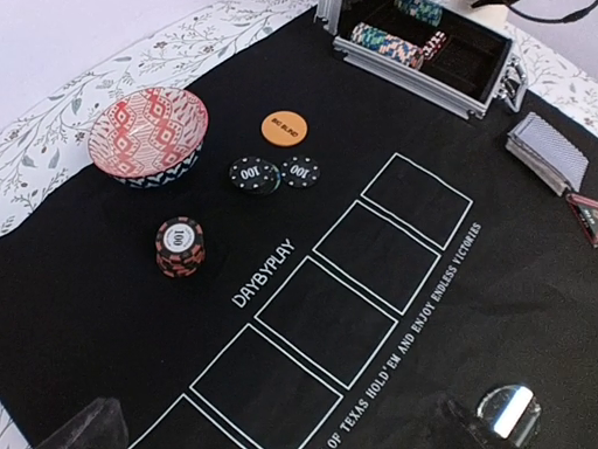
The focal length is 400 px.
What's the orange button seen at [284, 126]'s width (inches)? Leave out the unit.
2.0

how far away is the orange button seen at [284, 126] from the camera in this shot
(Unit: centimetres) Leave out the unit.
41.6

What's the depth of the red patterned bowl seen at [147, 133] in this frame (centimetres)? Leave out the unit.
39.9

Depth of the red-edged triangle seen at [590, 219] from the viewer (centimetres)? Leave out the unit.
35.0

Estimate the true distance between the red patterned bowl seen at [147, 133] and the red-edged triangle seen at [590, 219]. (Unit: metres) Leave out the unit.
0.497

